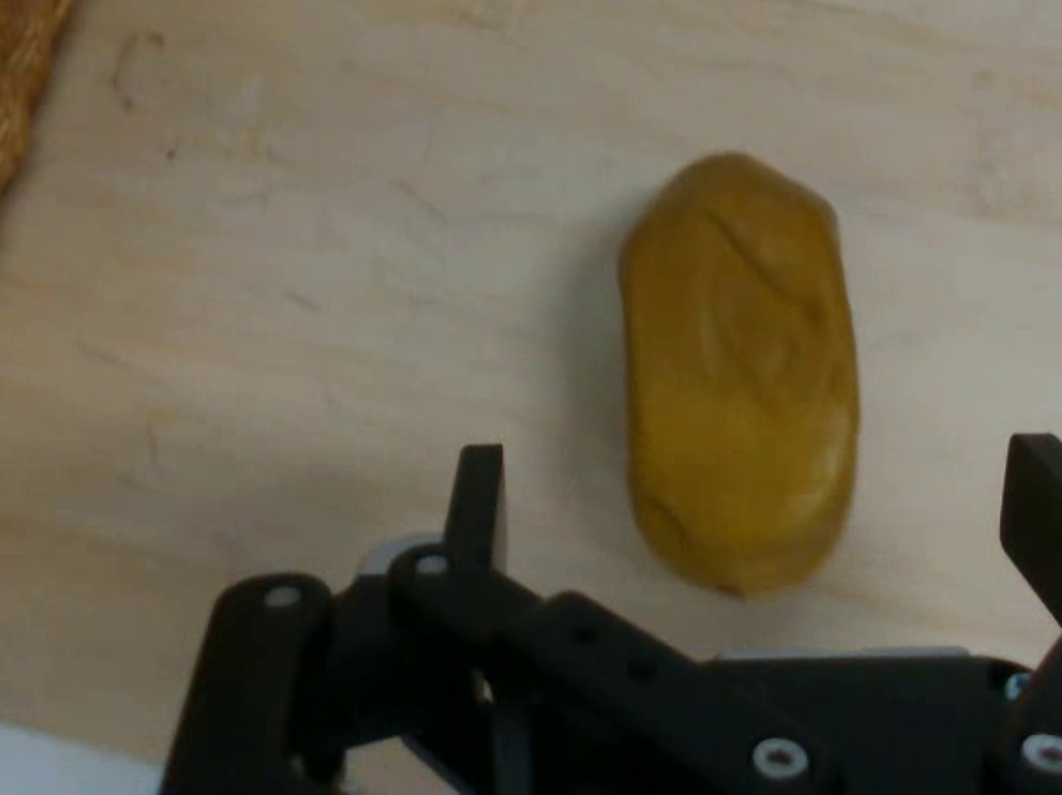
est. length of the brownish-yellow fruit	88 mm
the brownish-yellow fruit width across	43 mm
